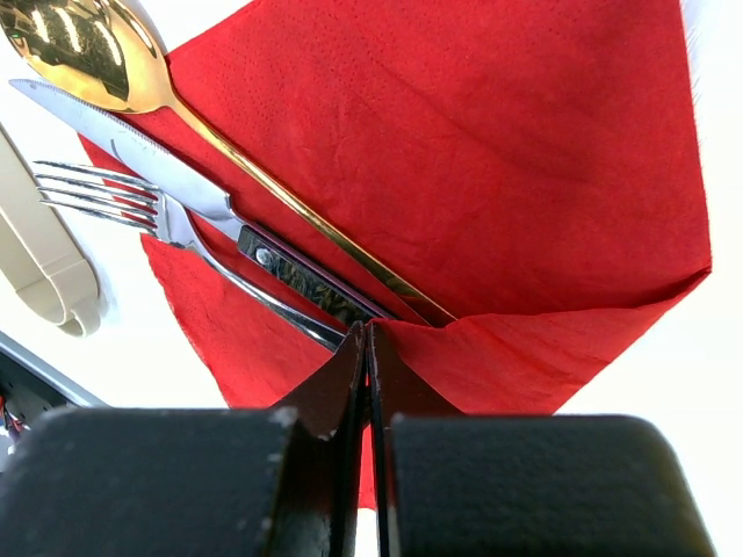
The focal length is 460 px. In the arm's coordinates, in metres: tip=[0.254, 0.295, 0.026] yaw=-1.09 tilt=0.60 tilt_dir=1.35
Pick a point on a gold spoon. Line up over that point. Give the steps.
Gold spoon: pixel (91, 46)
Going straight down, the gripper lands at: (377, 318)
Gap right in the image ≈ -0.088 m
Gap up in the image ≈ 0.083 m
Image right, in the arm's axes = (cos(yaw), sin(yaw)) = (cos(-1.09), sin(-1.09)) = (0.462, -0.887)
Image up, in the arm's axes = (-sin(yaw), cos(yaw)) = (0.887, 0.462)
Move = gap right × image right + gap up × image up = -0.088 × (0.462, -0.887) + 0.083 × (0.887, 0.462) = (0.033, 0.116) m
New position = tip + move = (0.254, 0.295) + (0.033, 0.116) = (0.287, 0.411) m
Length of the move = √(0.033² + 0.116²) = 0.121 m
Lined up before moving (within 0.02 m)? 0.121 ≥ 0.02, so no
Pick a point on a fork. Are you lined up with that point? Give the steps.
Fork: pixel (145, 209)
Going straight down, the gripper lands at: (377, 318)
Gap right in the image ≈ -0.102 m
Gap up in the image ≈ 0.023 m
Image right, in the arm's axes = (cos(yaw), sin(yaw)) = (cos(-1.09), sin(-1.09)) = (0.462, -0.887)
Image up, in the arm's axes = (-sin(yaw), cos(yaw)) = (0.887, 0.462)
Move = gap right × image right + gap up × image up = -0.102 × (0.462, -0.887) + 0.023 × (0.887, 0.462) = (-0.027, 0.101) m
New position = tip + move = (0.254, 0.295) + (-0.027, 0.101) = (0.227, 0.396) m
Length of the move = √((-0.027)² + 0.101²) = 0.105 m
Lined up (within 0.02 m)? 0.105 ≥ 0.02, so no
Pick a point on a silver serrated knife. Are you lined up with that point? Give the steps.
Silver serrated knife: pixel (112, 134)
Going straight down, the gripper lands at: (377, 318)
Gap right in the image ≈ -0.102 m
Gap up in the image ≈ 0.055 m
Image right, in the arm's axes = (cos(yaw), sin(yaw)) = (cos(-1.09), sin(-1.09)) = (0.462, -0.887)
Image up, in the arm's axes = (-sin(yaw), cos(yaw)) = (0.887, 0.462)
Move = gap right × image right + gap up × image up = -0.102 × (0.462, -0.887) + 0.055 × (0.887, 0.462) = (0.002, 0.116) m
New position = tip + move = (0.254, 0.295) + (0.002, 0.116) = (0.256, 0.411) m
Length of the move = √(0.002² + 0.116²) = 0.116 m
Lined up (within 0.02 m)? 0.116 ≥ 0.02, so no
